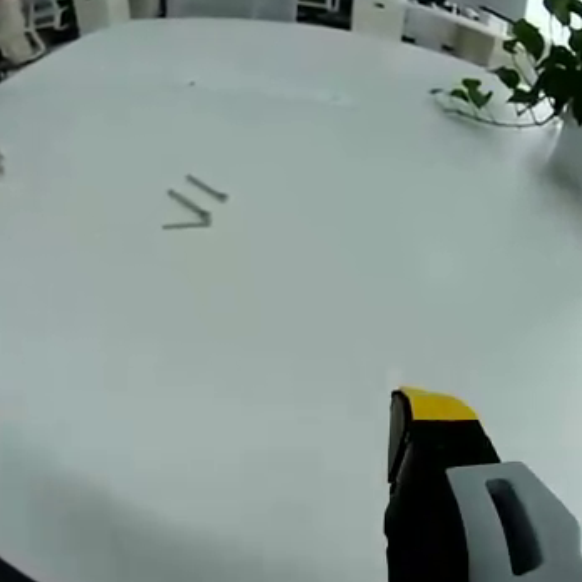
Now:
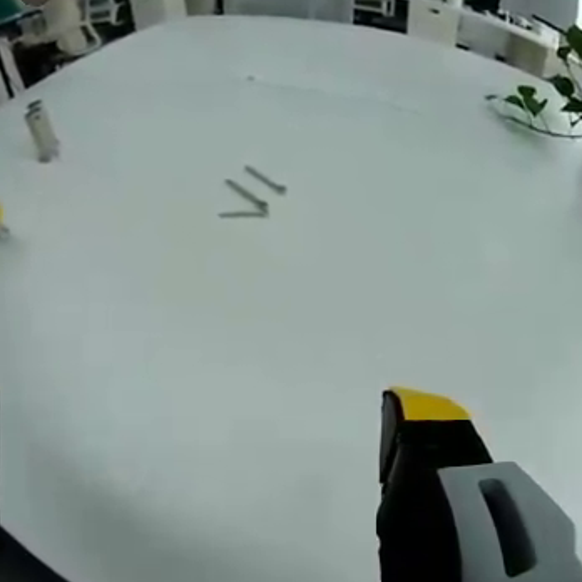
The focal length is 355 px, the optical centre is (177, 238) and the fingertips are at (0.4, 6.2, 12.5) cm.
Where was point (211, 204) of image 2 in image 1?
[155, 216]
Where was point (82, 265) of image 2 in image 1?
[32, 282]
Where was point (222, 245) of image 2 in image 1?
[170, 256]
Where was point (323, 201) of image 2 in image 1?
[270, 205]
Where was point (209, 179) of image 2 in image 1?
[153, 190]
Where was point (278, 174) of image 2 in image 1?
[220, 182]
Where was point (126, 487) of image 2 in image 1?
[113, 498]
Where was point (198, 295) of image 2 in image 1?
[147, 307]
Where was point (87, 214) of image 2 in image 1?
[34, 232]
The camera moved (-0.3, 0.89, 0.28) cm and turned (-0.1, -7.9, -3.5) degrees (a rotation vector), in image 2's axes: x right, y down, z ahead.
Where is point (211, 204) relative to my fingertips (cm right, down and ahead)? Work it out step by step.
Same point in image 1: (155, 216)
Lens distortion: too large to triangulate
Estimated depth ≈ 29.9 cm
Right of the camera = (x - centre x) × depth / focal length = (211 - 177) × 29.9 / 355 = 2.9 cm
Down from the camera = (y - centre y) × depth / focal length = (204 - 238) × 29.9 / 355 = -2.9 cm
From the fingertips = (right, down, depth) - fingertips = (2.9, -2.9, 29.9) - (0.4, 6.2, 12.5) = (2.5, -9.1, 17.4) cm
Between the fingers? no
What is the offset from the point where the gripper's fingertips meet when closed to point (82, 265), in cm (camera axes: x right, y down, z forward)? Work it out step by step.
Same point in image 1: (32, 282)
Lens distortion: small
With the camera's turn undone = (32, 282) rotated by (0.1, 7.9, 3.5) degrees = (84, 272)
Shift in y = 272 - 265 = 7 px, too small to triangulate
Estimated depth ≈ 27.2 cm
Right of the camera ≈ -7.5 cm
Down from the camera ≈ 2.1 cm
From the fingertips = (right, down, depth) - fingertips = (-7.5, 2.1, 27.2) - (0.4, 6.2, 12.5) = (-7.9, -4.1, 14.7) cm
Between the fingers? no
